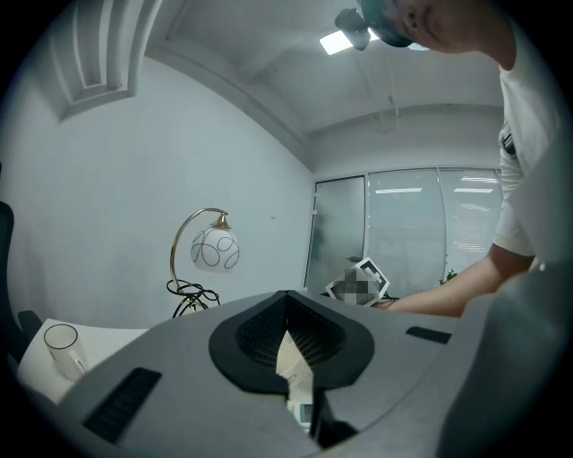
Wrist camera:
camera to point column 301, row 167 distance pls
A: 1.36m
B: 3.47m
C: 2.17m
C
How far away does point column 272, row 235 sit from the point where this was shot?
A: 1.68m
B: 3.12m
A
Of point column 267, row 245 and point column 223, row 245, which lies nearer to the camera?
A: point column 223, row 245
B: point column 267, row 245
A
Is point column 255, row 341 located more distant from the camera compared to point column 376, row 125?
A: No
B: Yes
A
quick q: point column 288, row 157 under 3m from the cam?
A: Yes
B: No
A
